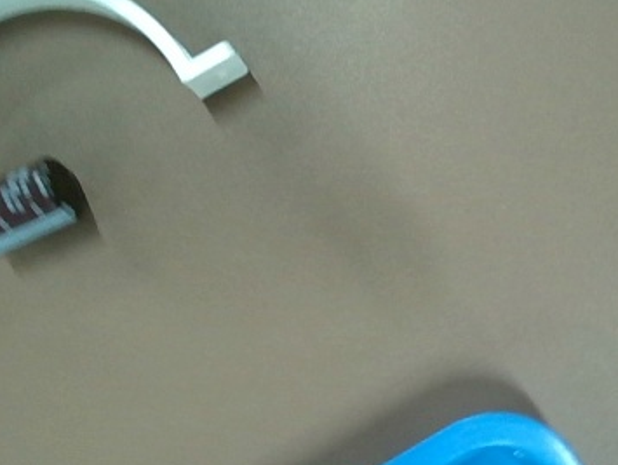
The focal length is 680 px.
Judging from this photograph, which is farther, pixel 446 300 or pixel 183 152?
pixel 183 152

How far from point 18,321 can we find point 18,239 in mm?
46

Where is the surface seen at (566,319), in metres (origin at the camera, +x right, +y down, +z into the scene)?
(0.114, 0.038, 0.286)

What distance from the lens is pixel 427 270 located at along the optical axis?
0.977 feet

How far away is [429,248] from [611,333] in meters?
0.090

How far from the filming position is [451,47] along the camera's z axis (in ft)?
0.975

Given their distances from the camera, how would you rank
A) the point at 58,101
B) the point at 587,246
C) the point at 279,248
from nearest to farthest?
the point at 587,246, the point at 279,248, the point at 58,101

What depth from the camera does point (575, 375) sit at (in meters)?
0.284

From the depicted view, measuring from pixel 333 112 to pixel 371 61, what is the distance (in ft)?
0.090

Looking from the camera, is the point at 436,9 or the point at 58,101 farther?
the point at 58,101

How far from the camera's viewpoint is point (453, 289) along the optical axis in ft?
0.969

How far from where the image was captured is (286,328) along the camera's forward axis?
310 mm

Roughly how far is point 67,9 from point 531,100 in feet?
0.698

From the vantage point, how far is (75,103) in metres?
0.330

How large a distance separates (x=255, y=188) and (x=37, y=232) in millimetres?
96

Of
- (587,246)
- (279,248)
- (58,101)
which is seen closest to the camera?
(587,246)

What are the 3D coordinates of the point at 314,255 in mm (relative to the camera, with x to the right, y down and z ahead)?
(3, 11, 308)

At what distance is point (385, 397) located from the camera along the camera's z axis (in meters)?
0.301

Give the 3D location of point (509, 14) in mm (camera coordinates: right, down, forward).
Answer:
(87, -94, 293)

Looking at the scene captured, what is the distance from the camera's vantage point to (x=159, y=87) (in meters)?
0.322

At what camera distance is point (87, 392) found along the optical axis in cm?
32.8

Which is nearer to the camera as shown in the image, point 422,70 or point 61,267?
point 422,70

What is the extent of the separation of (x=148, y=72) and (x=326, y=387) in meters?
0.164
